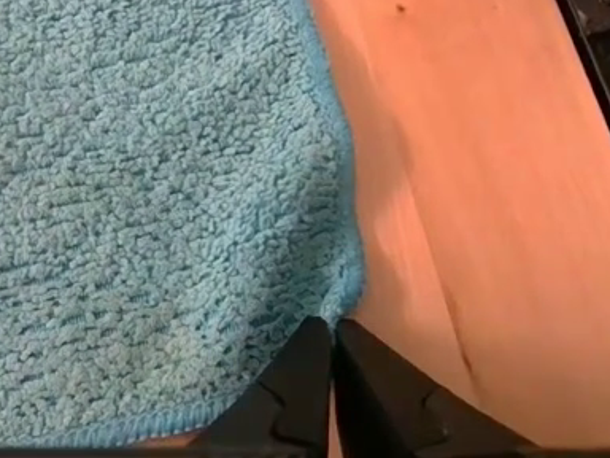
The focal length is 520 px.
estimated depth of pixel (231, 23) (cm) = 12.5
pixel (291, 225)/pixel (404, 455) farther from lens = pixel (291, 225)
pixel (167, 255) to pixel (404, 455) dist (cm) = 6.8
pixel (291, 225)–pixel (540, 264) distance (cm) = 5.5
